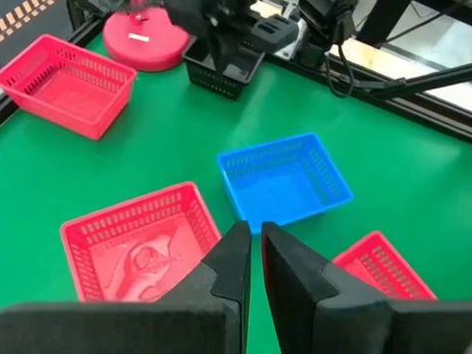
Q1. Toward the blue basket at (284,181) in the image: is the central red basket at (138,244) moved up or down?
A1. Up.

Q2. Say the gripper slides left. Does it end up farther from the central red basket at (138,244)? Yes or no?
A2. No.

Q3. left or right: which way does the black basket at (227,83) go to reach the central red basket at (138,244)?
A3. Left.

